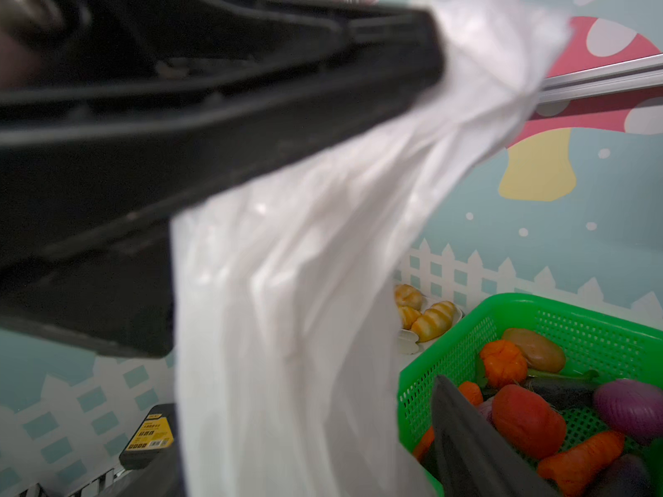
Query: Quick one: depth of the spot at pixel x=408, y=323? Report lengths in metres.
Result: 0.589
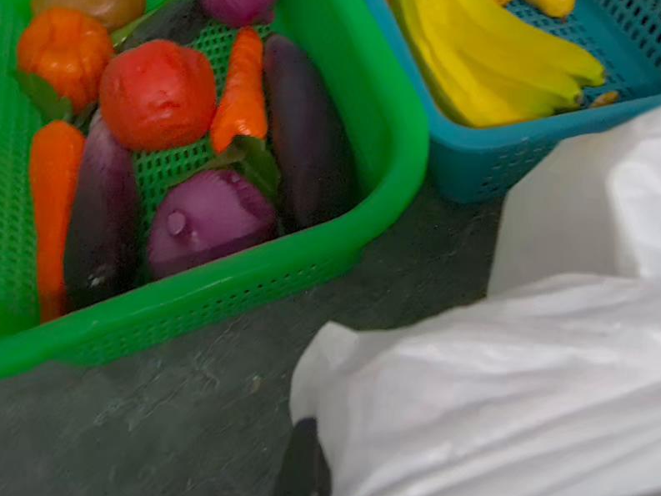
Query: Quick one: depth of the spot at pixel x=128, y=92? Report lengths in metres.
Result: 0.333
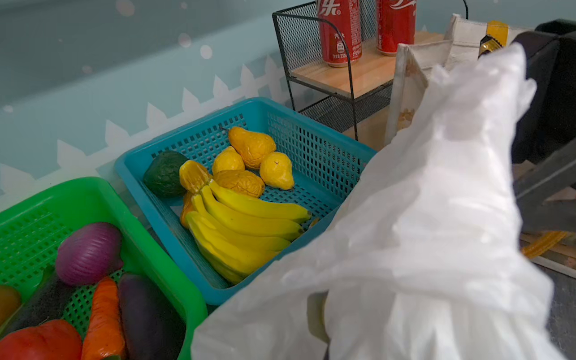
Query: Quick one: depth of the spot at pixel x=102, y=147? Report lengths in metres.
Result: 0.513
